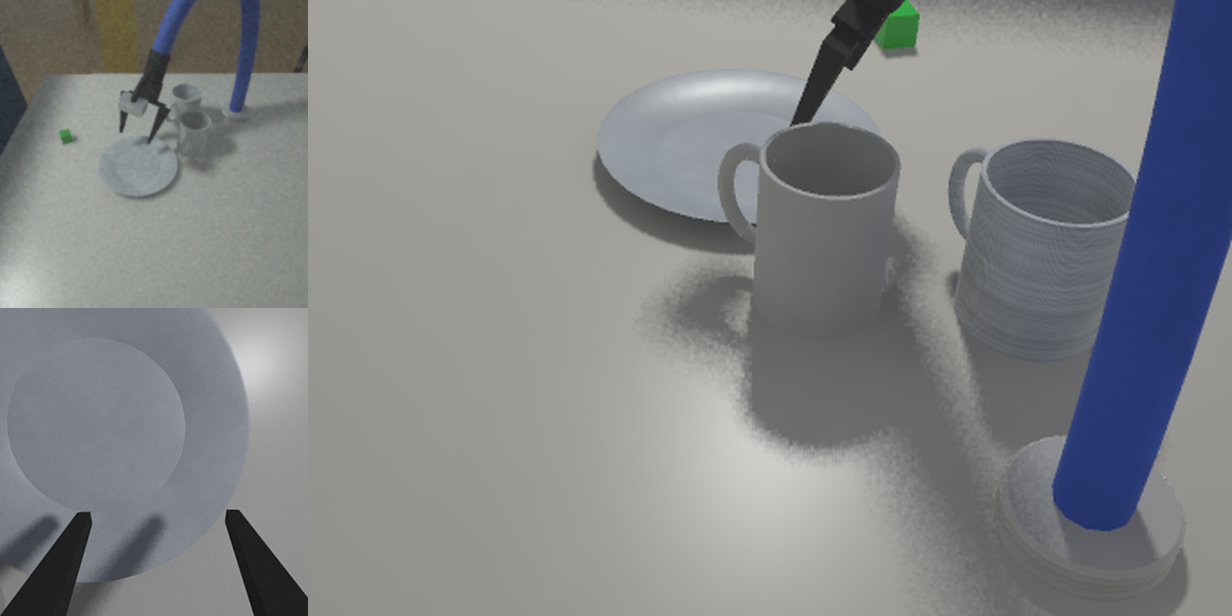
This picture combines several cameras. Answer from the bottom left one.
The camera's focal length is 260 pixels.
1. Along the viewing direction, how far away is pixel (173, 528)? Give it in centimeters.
18.2 cm.
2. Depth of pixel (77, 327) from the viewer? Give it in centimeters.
16.2 cm.
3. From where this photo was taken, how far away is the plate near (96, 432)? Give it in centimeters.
17.3 cm.
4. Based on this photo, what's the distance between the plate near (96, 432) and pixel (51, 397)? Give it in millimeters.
34 mm.
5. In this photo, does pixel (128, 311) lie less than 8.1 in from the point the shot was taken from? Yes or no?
Yes.
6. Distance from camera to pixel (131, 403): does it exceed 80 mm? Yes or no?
Yes.
